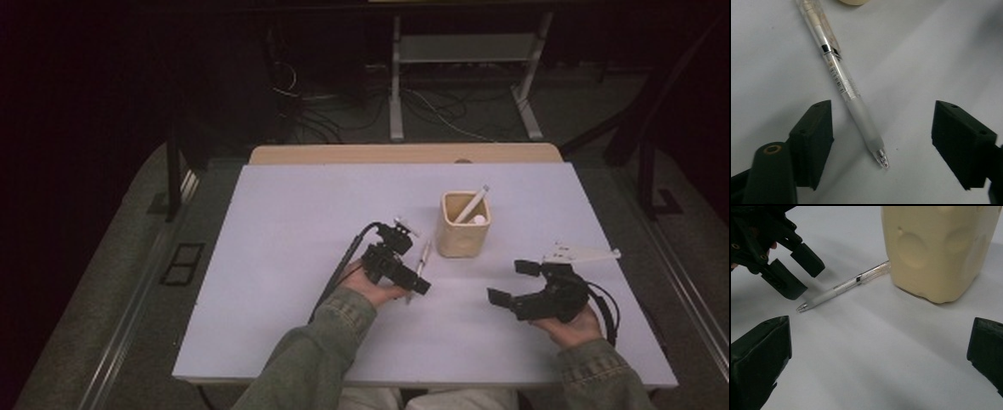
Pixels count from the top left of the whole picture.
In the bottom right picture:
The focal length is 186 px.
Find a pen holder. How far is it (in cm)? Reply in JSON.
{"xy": [938, 248], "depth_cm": 14.1}
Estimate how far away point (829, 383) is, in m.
0.163
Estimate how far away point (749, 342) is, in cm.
6.2
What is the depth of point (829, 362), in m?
0.178
